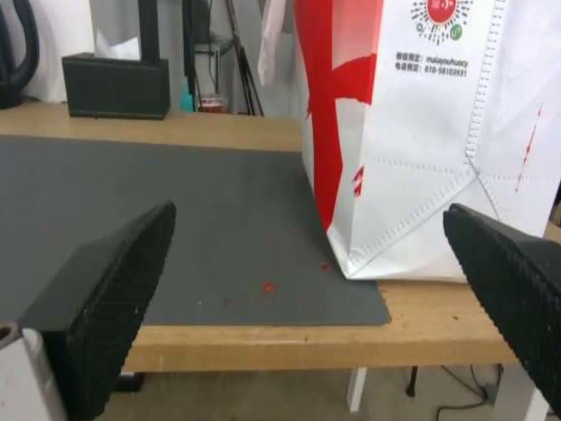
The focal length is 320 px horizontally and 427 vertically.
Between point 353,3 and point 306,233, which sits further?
point 306,233

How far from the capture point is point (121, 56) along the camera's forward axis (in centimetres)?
75.6

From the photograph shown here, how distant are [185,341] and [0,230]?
24.1cm

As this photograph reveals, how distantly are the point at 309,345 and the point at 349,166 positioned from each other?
0.126 meters

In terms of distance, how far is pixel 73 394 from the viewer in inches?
2.76

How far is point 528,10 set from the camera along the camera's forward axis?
0.802ft

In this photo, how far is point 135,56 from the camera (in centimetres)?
76.4

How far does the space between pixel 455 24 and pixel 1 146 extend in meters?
0.652

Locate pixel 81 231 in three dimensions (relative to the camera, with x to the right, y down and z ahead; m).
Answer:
(-0.217, 0.017, 0.351)

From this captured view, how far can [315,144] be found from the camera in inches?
13.63

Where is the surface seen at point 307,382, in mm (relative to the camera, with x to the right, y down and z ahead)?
(103, 493, 1229)

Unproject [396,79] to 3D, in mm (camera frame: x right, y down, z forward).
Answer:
(96, -81, 266)

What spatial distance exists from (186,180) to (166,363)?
0.272 metres

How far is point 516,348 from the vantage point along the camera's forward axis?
89mm

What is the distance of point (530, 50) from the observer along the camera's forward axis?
0.252 m

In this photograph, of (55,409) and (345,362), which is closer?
(55,409)

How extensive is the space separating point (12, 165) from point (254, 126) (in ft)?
1.556

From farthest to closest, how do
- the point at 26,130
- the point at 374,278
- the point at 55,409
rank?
the point at 26,130 → the point at 374,278 → the point at 55,409

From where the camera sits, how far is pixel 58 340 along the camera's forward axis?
6.6cm

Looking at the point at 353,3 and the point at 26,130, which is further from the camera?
the point at 26,130

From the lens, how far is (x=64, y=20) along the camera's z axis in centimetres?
77.3

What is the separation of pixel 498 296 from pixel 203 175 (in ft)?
1.505

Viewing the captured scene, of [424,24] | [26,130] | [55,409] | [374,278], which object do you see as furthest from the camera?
[26,130]
